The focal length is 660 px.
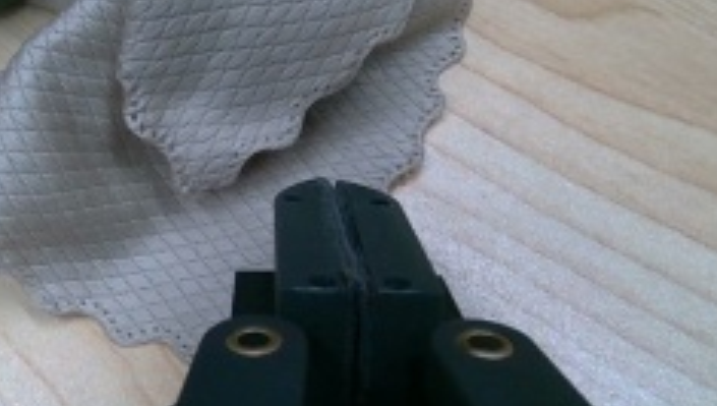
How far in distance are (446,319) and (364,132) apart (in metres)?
0.057

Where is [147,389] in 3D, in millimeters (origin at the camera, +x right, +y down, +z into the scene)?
(-34, 30, 103)

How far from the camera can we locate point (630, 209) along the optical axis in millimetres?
123

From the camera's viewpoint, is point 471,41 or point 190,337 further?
point 471,41

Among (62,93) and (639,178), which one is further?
(639,178)

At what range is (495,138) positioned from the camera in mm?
129

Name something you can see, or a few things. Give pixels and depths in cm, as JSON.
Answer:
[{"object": "cloth", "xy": [242, 47], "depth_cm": 10.8}]

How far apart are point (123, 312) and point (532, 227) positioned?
0.237 ft

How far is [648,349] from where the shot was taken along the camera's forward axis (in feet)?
0.364

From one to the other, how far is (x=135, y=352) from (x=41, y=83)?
0.046 metres

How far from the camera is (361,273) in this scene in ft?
0.269

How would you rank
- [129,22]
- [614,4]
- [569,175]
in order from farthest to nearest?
[614,4] > [569,175] > [129,22]

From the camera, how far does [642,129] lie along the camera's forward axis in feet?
0.431

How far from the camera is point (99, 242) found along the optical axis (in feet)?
0.366

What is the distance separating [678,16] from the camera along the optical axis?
145 mm

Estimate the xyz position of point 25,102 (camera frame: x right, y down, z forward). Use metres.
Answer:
(-0.053, -0.016, 0.099)

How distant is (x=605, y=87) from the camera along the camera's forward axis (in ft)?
0.446

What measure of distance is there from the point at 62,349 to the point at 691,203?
11.2cm
